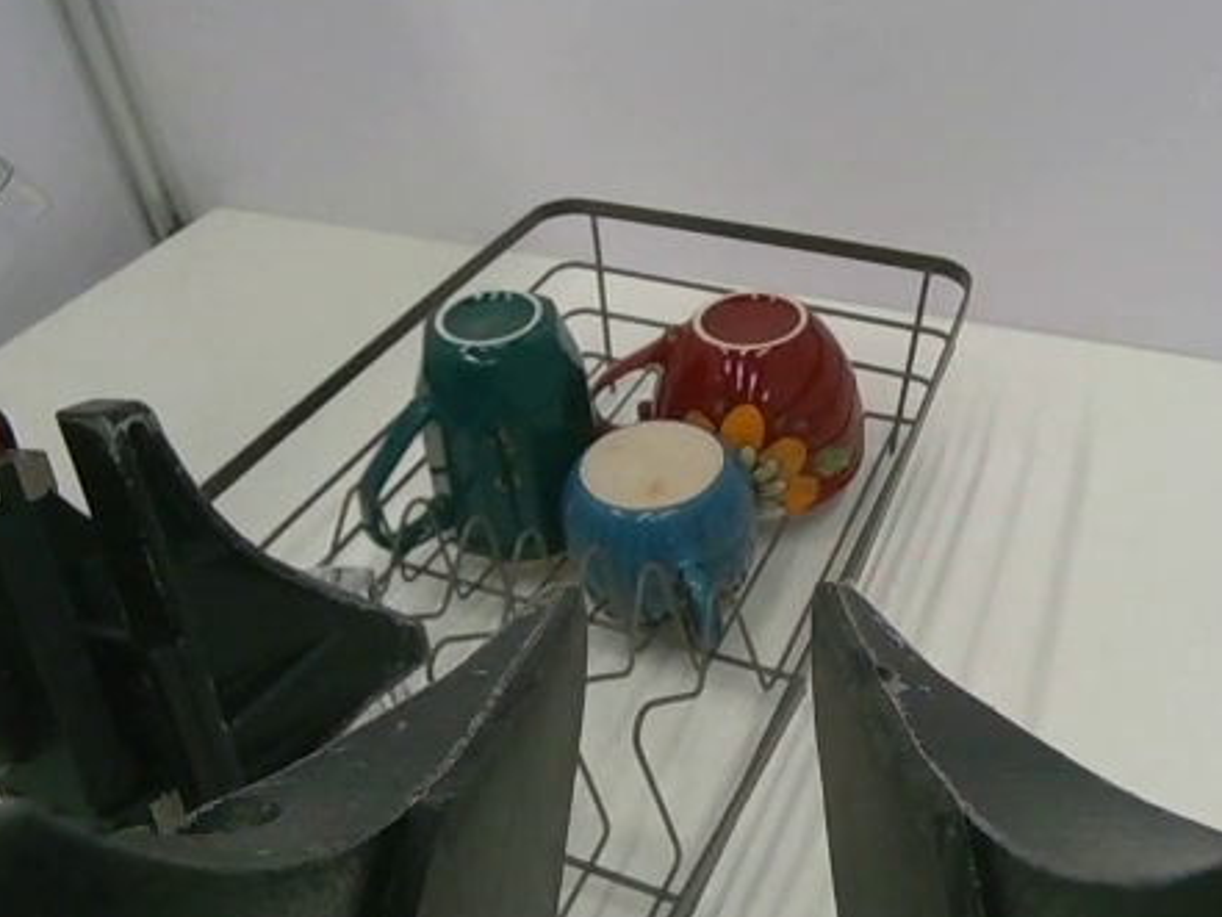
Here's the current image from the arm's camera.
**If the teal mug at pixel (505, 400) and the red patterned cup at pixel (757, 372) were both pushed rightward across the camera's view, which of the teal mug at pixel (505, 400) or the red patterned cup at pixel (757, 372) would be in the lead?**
the red patterned cup

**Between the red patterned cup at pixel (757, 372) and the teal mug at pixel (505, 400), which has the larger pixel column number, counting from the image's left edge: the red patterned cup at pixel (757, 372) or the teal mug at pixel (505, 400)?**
the red patterned cup

